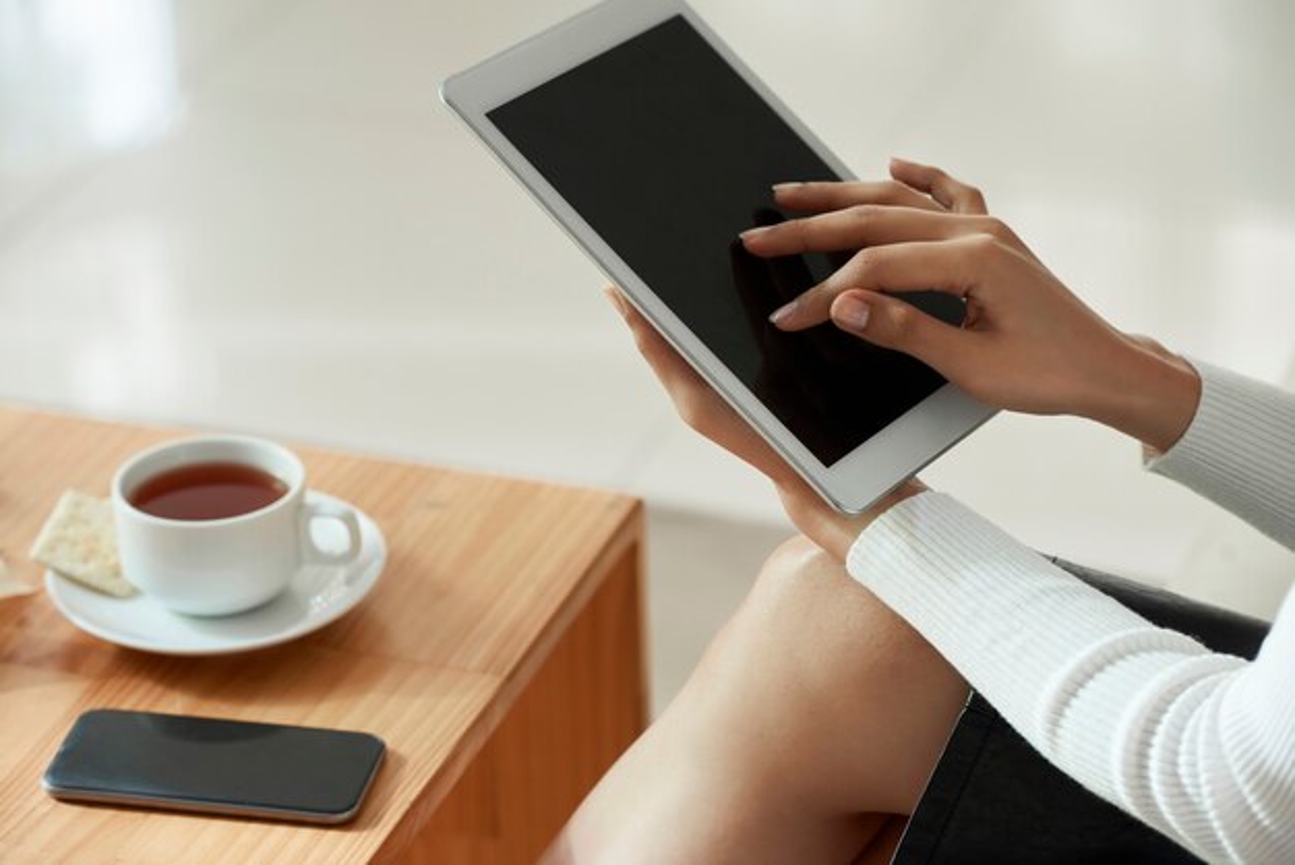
How far back from the lens is the cracker seen at (83,545)? Roughly is fine.
1.5 m

What's the distance from my viewpoint to the black smartphone? Roughly is fine.
1.4 m

how far away is the white saucer from the camera in this shot
Roughly is fine.
1.5 m

What distance is there between the white saucer seen at (241,628) and the black smartphone seen at (214,764)? Roughly is fine.
0.1 m

